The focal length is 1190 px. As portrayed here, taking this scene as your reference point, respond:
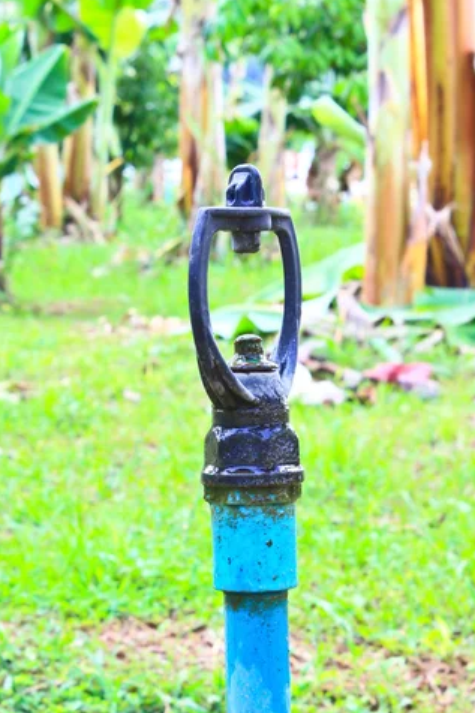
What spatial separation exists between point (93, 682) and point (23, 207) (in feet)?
36.0

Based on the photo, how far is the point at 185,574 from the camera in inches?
103

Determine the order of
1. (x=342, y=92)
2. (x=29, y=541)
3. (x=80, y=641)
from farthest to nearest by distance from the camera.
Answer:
(x=342, y=92)
(x=29, y=541)
(x=80, y=641)

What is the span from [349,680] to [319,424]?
1.79 meters

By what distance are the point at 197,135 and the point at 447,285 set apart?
3.75 meters

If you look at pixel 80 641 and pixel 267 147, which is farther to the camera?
pixel 267 147

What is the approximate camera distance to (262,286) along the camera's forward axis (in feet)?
24.8

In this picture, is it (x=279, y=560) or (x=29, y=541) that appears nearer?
(x=279, y=560)

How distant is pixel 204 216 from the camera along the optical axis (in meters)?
1.13

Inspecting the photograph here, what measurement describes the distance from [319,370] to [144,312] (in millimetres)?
2579

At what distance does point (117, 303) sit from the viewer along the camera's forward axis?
772cm

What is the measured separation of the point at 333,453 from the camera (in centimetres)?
353

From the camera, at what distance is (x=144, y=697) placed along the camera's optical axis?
2.13 m

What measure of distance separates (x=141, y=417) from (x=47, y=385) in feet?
2.29

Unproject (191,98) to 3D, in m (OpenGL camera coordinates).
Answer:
(-0.38, 2.10, -9.66)

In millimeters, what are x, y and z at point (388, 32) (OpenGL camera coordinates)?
(710, 1521, -5587)

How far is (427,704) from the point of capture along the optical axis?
2.12 meters

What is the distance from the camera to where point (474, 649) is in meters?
2.31

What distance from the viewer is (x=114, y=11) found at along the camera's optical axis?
9.82m

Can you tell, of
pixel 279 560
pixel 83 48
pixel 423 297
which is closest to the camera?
pixel 279 560

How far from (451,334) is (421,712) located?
332cm

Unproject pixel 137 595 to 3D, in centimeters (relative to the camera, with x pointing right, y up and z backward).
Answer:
(-21, -51, -253)

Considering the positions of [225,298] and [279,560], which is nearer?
[279,560]
